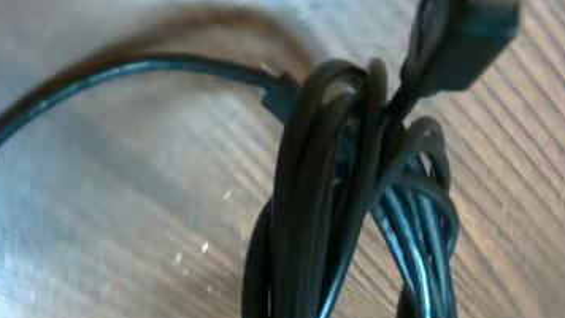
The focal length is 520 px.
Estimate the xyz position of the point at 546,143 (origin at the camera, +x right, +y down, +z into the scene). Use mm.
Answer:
(116, -6, 226)

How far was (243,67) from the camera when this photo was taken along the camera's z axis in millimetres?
166

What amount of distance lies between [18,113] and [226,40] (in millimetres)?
64

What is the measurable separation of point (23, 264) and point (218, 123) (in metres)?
0.08

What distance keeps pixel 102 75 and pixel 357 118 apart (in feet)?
0.28

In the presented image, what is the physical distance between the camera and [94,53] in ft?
0.50

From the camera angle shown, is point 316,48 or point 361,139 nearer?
point 361,139

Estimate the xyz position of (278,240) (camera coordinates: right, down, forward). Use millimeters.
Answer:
(-1, 14, 86)

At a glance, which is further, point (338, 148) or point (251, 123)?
point (251, 123)

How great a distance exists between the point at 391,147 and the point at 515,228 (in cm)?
16.9

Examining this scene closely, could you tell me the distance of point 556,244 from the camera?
0.26m

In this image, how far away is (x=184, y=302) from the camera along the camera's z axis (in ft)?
0.64

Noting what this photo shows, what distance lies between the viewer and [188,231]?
0.18 metres

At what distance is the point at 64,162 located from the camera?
16.1 centimetres

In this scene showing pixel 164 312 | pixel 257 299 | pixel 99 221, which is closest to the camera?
pixel 257 299

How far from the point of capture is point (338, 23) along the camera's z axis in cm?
17.2

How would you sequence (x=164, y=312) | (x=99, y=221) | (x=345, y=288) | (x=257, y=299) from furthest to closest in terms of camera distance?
(x=345, y=288)
(x=164, y=312)
(x=99, y=221)
(x=257, y=299)

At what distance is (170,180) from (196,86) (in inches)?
1.30

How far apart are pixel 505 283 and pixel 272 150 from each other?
154mm

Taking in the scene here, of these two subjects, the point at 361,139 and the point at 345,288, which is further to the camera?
the point at 345,288

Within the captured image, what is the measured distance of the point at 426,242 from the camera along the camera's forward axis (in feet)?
0.38

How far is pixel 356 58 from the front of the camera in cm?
17.9

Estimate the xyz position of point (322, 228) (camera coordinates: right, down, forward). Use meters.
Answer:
(0.007, 0.012, 0.088)
